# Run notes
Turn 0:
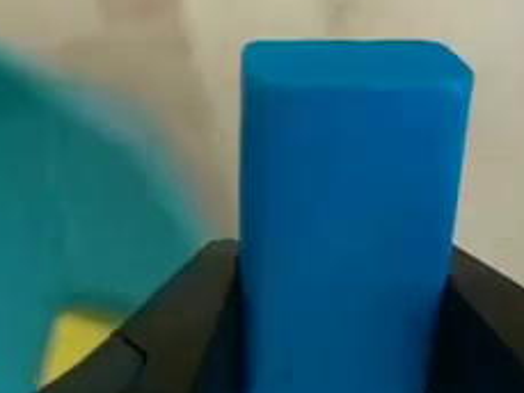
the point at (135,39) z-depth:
26 cm
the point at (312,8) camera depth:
25 cm
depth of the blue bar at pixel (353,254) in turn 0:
9 cm
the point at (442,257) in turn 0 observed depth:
9 cm
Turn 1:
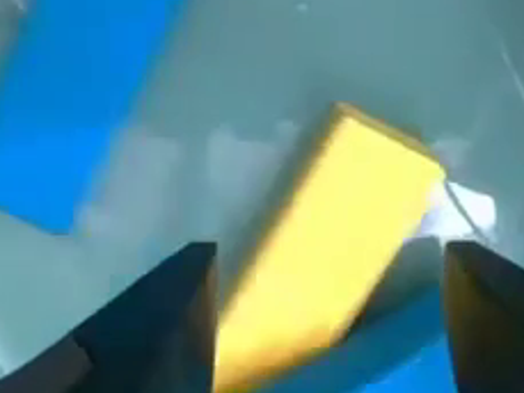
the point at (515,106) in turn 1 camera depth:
16 cm
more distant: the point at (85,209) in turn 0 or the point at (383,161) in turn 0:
the point at (85,209) in turn 0
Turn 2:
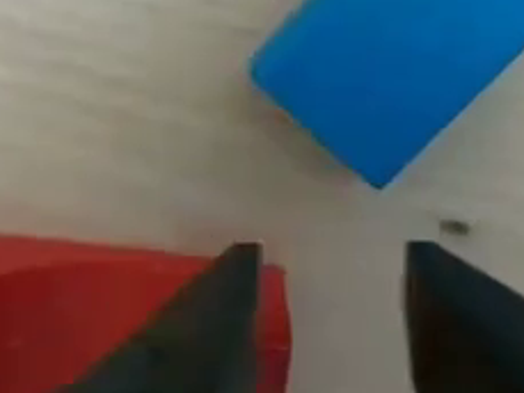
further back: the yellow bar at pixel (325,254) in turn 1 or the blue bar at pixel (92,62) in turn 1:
the yellow bar
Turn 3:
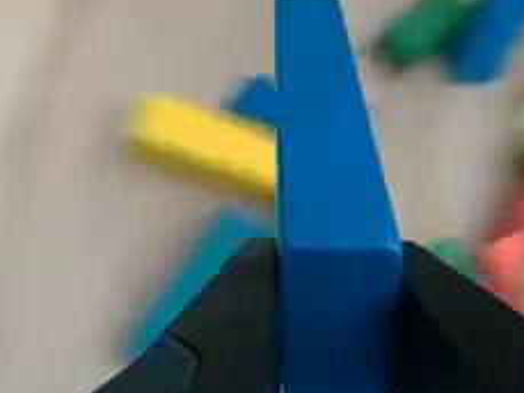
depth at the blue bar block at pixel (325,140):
11 cm
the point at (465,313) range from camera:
8 cm
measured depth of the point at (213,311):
8 cm
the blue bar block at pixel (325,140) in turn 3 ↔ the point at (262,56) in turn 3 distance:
26 cm
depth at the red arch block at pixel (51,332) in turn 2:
13 cm
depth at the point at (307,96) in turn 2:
12 cm
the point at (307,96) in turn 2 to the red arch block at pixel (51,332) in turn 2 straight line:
6 cm
